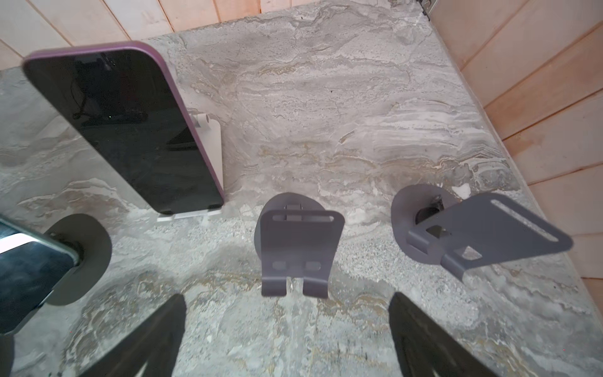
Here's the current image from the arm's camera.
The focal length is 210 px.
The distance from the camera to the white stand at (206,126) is 249 millimeters.
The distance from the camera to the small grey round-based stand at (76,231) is 232 millimeters.
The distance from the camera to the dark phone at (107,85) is 118 millimeters.
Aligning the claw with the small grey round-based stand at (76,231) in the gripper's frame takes 229 millimeters to the left and 59 millimeters down.
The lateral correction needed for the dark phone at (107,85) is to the left.
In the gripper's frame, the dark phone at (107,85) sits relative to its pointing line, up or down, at 81 millimeters up.
